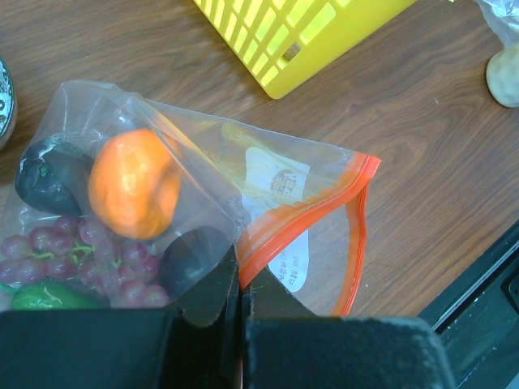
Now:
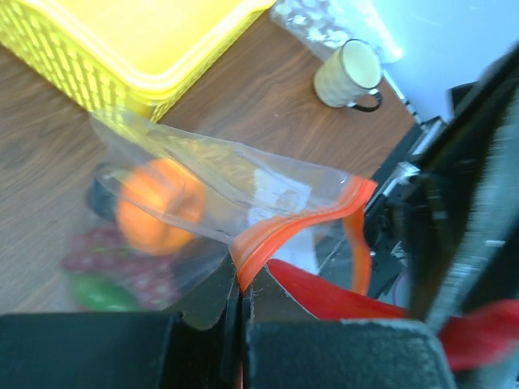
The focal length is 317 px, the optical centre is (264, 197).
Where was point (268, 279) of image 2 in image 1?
on the gripper
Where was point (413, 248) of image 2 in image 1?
moved
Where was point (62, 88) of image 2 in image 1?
[209, 17]
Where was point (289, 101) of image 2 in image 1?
[454, 88]
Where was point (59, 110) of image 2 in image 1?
[197, 43]
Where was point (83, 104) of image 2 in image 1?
[232, 37]
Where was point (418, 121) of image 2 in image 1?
out of view
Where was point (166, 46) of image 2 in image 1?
out of view
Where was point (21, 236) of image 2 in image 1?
hidden
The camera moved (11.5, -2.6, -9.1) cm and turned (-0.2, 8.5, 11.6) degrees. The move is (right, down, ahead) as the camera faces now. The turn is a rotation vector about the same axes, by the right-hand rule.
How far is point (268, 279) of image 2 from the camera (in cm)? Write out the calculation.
In image 1: it moves with the camera, so can't triangulate
Depth ≈ 9.8 cm
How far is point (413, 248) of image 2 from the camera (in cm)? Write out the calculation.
In image 1: it moved, so can't triangulate
Depth ≈ 14.4 cm
